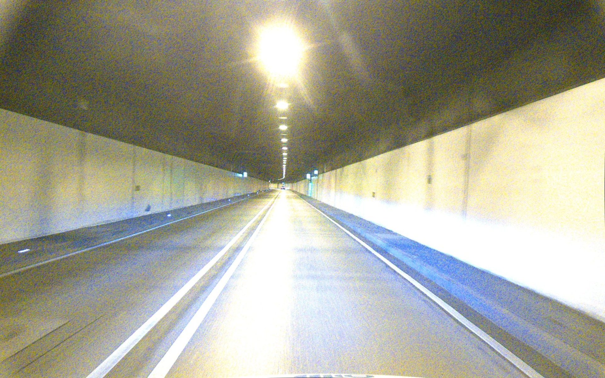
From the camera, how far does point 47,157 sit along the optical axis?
494 inches

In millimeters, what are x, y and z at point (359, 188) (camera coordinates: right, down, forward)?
(2602, 131, 25485)

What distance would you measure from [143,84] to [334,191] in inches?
847

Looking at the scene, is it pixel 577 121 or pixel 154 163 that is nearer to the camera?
pixel 577 121

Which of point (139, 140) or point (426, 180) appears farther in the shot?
point (139, 140)

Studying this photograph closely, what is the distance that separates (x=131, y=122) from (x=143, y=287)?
12629mm

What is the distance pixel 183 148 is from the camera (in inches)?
1138

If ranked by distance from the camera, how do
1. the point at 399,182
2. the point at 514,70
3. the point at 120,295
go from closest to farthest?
the point at 120,295 < the point at 514,70 < the point at 399,182

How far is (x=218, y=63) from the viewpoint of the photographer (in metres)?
14.9

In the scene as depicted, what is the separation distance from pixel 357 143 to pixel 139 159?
1139 cm

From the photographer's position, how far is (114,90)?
56.2ft

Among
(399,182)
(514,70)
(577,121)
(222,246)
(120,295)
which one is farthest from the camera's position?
(399,182)

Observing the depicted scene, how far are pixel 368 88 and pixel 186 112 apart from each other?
34.7ft

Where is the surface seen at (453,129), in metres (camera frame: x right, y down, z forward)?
(3.21, -1.19, 11.15)

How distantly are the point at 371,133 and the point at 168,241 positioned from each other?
37.6ft

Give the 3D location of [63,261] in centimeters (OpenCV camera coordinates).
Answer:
(-484, 143, 1008)

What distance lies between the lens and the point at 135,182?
1992cm

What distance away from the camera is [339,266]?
982cm

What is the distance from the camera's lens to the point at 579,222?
6.23 meters

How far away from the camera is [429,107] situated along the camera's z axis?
13.1m

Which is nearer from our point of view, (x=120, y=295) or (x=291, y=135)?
(x=120, y=295)

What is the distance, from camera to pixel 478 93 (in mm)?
9937

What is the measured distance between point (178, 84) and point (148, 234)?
214 inches
